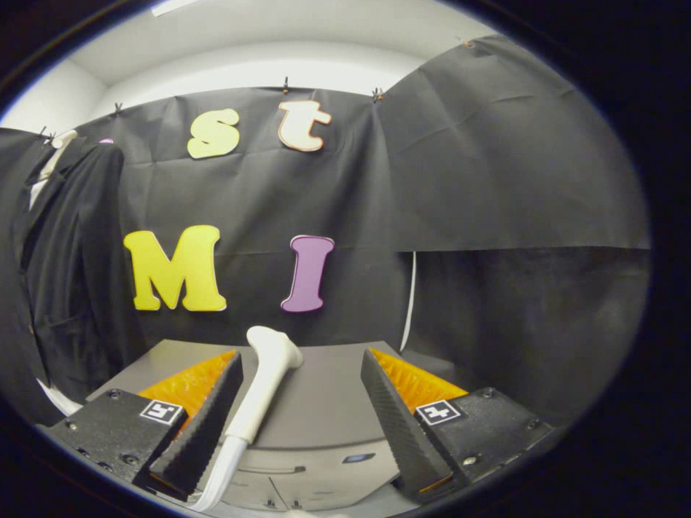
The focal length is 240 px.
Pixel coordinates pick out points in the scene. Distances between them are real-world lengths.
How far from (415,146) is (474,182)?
26.0 cm

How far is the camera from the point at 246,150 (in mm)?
685

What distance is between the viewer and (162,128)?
56.6 centimetres

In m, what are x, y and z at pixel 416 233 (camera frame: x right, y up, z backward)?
(0.213, 0.086, -0.673)

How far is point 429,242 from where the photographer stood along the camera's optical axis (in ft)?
2.047

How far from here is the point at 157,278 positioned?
608mm

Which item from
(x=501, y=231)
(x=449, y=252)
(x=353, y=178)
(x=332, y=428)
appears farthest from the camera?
(x=353, y=178)

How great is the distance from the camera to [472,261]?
1.827 ft

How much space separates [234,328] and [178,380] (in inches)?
28.96

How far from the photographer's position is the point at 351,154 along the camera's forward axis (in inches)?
30.02

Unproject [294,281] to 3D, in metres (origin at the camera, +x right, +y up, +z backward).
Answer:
(-0.173, -0.088, -0.781)

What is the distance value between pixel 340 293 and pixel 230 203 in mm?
522

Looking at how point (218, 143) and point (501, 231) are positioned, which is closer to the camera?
point (501, 231)

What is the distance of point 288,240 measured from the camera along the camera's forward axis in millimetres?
752

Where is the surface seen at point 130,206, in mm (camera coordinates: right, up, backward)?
(-762, 228, -555)

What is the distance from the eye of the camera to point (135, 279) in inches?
22.68

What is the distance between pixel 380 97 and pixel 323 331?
3.525 feet

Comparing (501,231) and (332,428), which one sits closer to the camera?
(332,428)

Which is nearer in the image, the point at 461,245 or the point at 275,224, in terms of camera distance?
the point at 461,245

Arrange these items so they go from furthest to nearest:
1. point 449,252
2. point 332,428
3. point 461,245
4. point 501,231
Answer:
point 449,252 > point 461,245 > point 501,231 > point 332,428

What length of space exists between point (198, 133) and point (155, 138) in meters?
0.201

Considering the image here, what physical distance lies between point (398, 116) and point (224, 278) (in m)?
0.870

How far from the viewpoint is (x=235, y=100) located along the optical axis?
2.110ft
